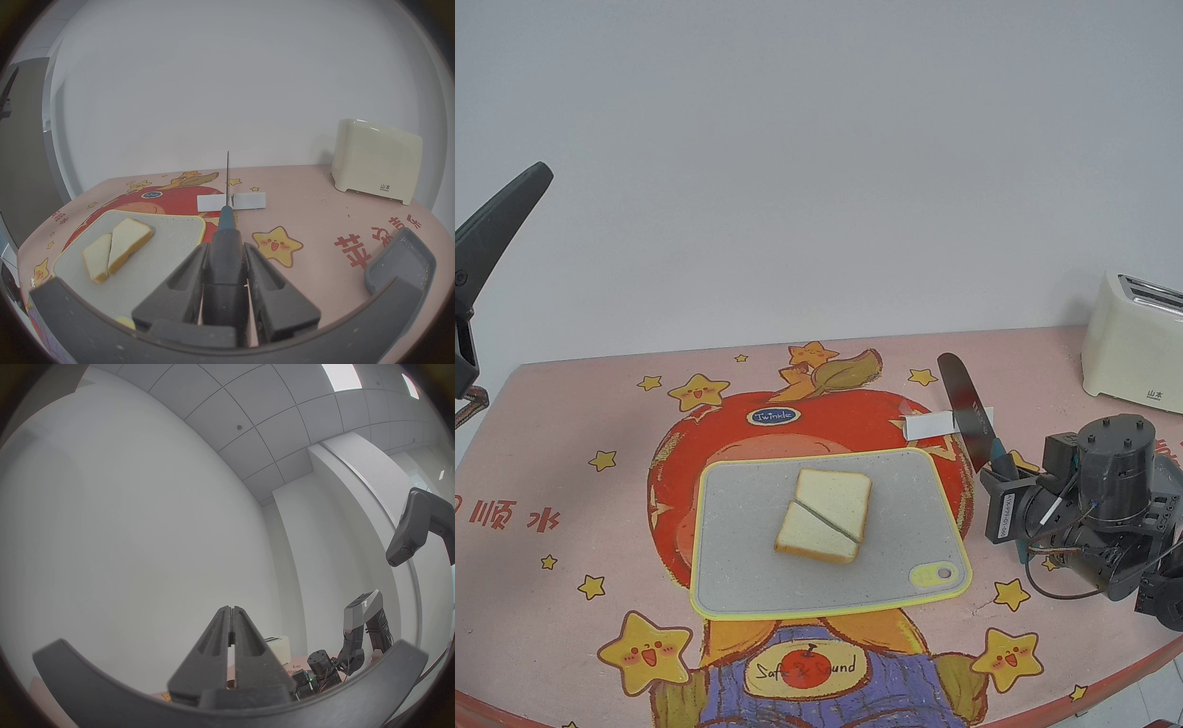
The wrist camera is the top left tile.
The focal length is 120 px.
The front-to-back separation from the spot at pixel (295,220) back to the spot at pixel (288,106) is 158 mm.
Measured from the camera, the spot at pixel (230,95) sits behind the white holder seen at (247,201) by 130 mm.
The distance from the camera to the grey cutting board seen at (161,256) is 127 mm.
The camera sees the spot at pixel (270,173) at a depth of 354 mm.
